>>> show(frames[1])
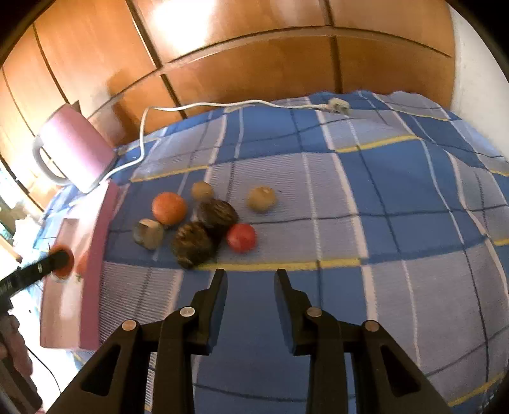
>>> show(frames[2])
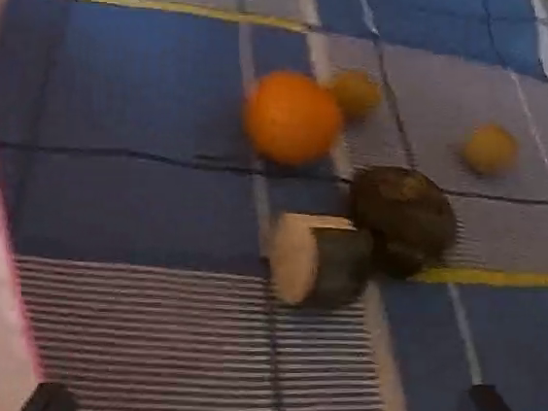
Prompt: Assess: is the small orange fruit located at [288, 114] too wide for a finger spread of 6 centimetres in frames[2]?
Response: no

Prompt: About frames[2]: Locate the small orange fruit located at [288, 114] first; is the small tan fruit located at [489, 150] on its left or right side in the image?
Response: right

